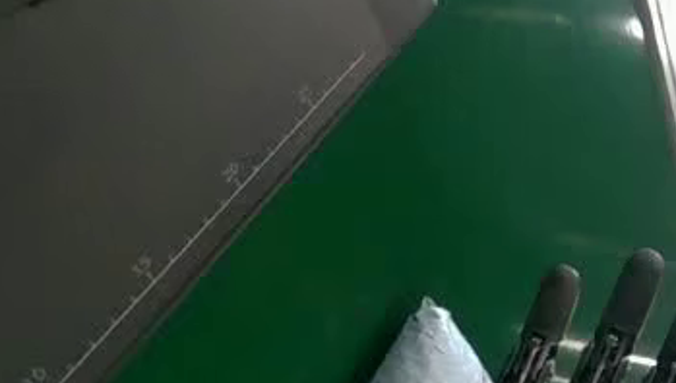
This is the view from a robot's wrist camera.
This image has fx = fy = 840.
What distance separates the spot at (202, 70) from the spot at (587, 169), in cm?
Straight line: 44.2 centimeters.

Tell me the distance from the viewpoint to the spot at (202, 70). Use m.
Around 0.324 meters.

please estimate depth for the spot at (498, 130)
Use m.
0.550 meters or so.

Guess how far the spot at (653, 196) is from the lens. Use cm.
The depth is 83.2 centimeters.

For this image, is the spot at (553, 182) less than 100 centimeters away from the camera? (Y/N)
Y.

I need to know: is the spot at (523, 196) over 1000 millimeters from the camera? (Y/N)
N.

